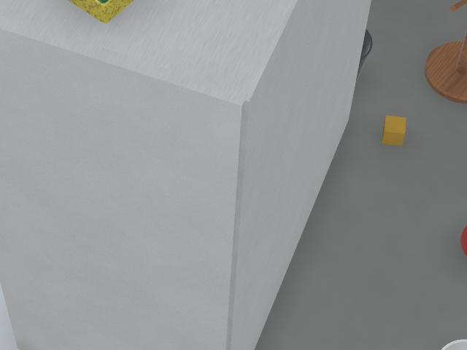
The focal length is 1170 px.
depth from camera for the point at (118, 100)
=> Around 0.97 m.
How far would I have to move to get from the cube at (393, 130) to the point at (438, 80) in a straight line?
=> Around 0.13 m.
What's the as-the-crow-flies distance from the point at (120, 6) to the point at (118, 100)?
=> Around 0.08 m.
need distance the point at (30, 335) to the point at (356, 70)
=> Around 0.56 m.
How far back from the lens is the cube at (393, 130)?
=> Around 1.66 m.
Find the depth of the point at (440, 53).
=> Around 1.77 m.
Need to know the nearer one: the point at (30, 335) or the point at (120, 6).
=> The point at (120, 6).
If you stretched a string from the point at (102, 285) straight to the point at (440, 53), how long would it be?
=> Around 0.75 m.
